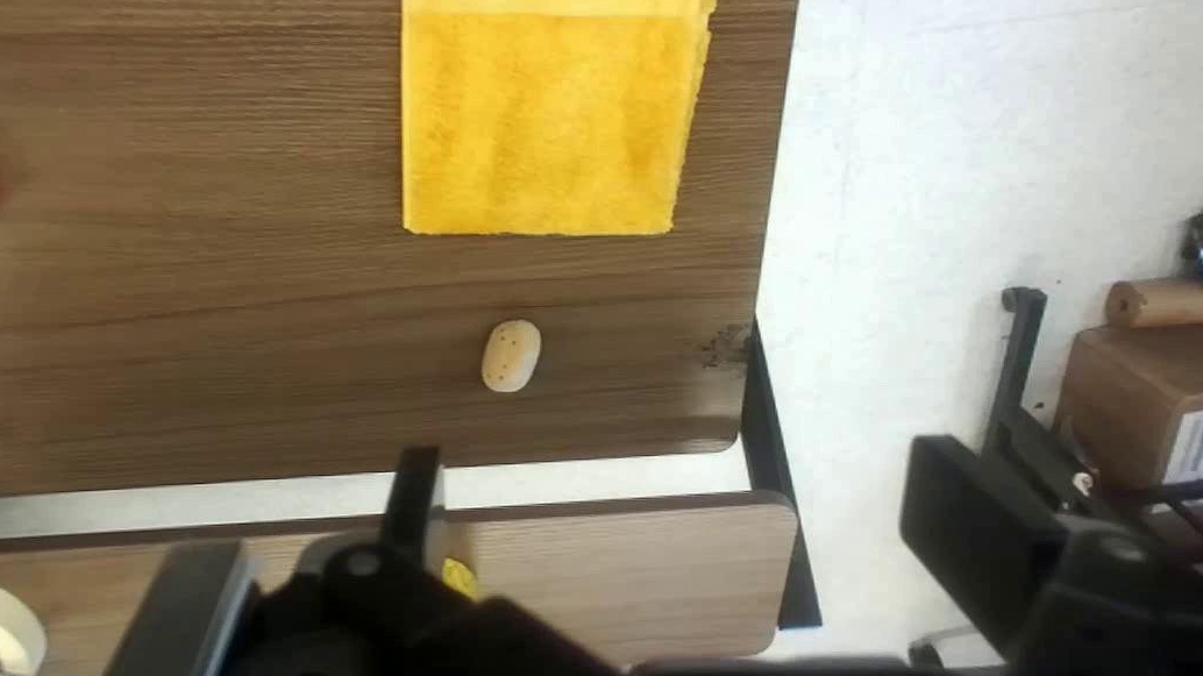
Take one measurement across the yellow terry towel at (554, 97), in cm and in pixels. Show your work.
Actual span ≈ 18.6 cm
Endpoints: (403, 97), (695, 97)
Span in the image = 695 − 403 = 292 px
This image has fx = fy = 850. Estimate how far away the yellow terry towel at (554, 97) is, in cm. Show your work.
Depth = focal length × actual span / span in the image = 850 × 18.6 / 292 = 54.1 cm
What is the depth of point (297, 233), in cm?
58.9
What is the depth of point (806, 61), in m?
1.24
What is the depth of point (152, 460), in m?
0.68
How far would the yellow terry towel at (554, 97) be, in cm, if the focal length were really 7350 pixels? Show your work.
Depth = focal length × actual span / span in the image = 7350 × 18.6 / 292 = 468.2 cm
